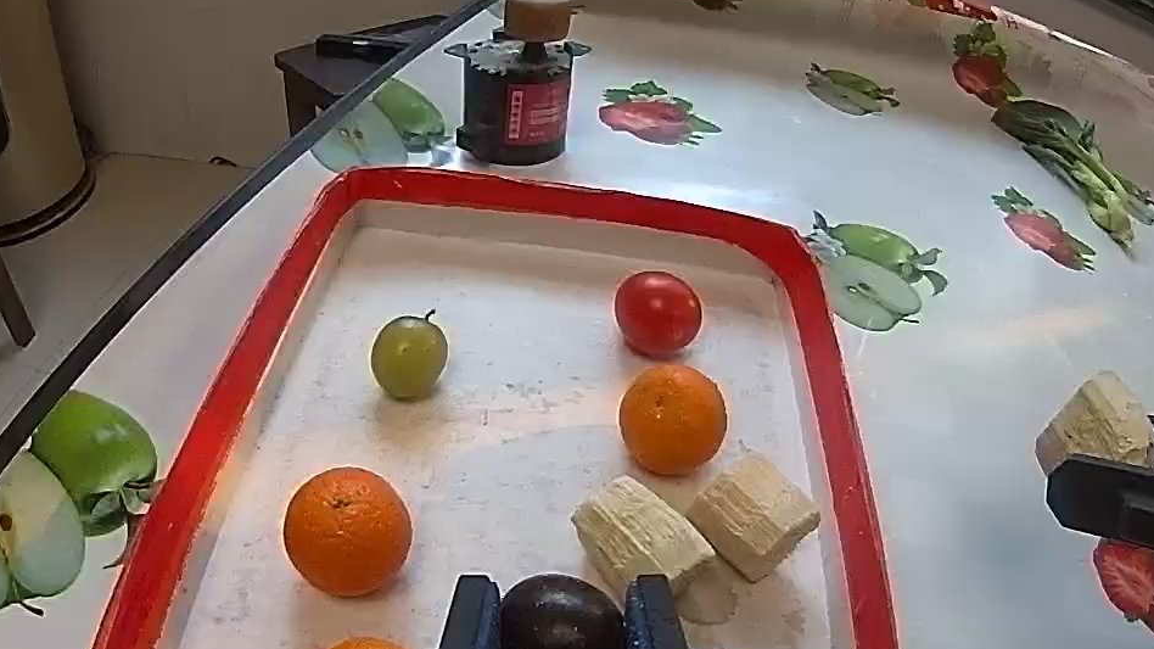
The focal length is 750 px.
Input: If you swept your eyes up from the bottom edge of the picture, which of the black-and-red jar or the red tomato at x=656, y=313 would you come to first?
Output: the red tomato
Input: Tapping the red tomato at x=656, y=313 on its left side as the camera sees it: will that move the red tomato at x=656, y=313 away from the green grape-like fruit at x=409, y=356?
Output: yes
Input: Suppose I mirror this picture across its horizontal axis. Would the red-rimmed tray at x=828, y=368 then appear on the left or right?
Output: right
Input: Which way, left or right, would the green grape-like fruit at x=409, y=356 travel in the picture if someone kicked it straight away from the red tomato at x=656, y=313?
Output: left
Input: Reading the image line by line, starting at the top like a page of text, which of the black-and-red jar or the red tomato at x=656, y=313 comes later?
Output: the red tomato
Input: For someone standing behind the camera and looking the same way, is the red-rimmed tray at x=828, y=368 to their right or left?
Output: right
